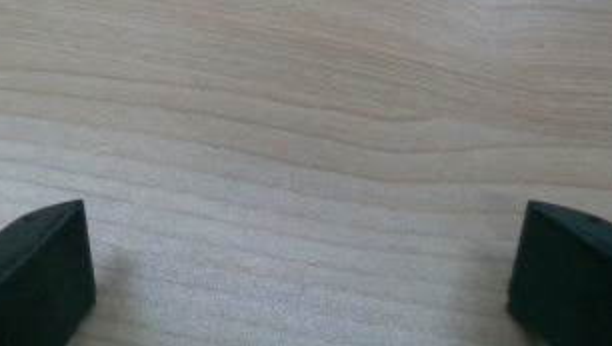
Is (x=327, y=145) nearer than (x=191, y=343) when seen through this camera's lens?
No

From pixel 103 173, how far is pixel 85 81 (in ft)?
0.103

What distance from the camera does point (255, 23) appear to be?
0.438ft

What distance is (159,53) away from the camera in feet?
0.410

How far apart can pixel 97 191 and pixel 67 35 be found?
5.6cm

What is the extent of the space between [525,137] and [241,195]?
0.250ft

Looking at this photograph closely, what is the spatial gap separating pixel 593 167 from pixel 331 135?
2.62 inches

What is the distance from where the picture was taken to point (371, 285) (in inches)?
3.85

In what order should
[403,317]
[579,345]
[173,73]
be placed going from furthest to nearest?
[173,73], [403,317], [579,345]

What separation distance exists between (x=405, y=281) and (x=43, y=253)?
0.073 m

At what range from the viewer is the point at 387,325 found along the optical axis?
9.4 centimetres

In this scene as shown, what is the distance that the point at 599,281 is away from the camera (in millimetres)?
69

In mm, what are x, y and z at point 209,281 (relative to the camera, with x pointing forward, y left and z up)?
(95, 22, -24)

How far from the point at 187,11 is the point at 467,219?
101 mm

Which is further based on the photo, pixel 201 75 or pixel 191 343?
pixel 201 75

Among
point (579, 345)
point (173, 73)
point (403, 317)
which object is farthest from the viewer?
point (173, 73)

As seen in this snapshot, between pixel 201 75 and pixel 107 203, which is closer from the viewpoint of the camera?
pixel 107 203

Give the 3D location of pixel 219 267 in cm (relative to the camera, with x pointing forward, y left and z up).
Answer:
(9.6, 2.0, -2.1)

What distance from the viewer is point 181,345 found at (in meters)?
0.088

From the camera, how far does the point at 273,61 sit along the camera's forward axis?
0.415ft

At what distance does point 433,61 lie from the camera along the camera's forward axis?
131mm

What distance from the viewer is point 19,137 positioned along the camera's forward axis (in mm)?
108

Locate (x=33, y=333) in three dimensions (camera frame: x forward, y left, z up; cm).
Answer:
(6.1, 4.1, -2.4)
